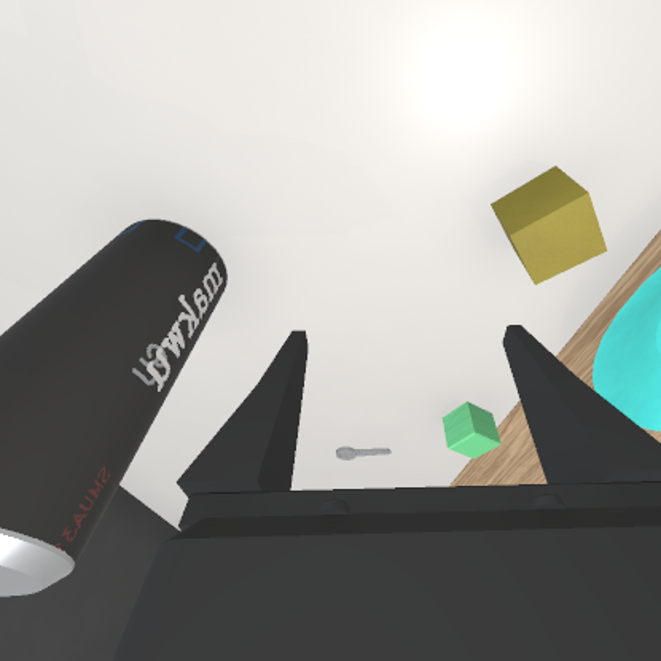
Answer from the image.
### Which is closer to the gripper's jaws: the cube near (550, 225), or the block near (470, 430)?
[A] the cube [B] the block
[A]

### fingers to the can how far
[A] 46 mm [B] 97 mm
[B]

### Along the gripper's pointing direction, how far is the fingertip plane from the key?
[A] 85 mm [B] 43 mm
[A]

### How far must the fingertips go to be at the spot at (117, 271)?
[A] 112 mm [B] 184 mm
[A]

### Is the key sitting left or right of the fingertips?
[A] right [B] left
[B]

### how far is the hand from the spot at (314, 140) at the finger tips
[A] 43 mm [B] 204 mm [C] 94 mm
[C]

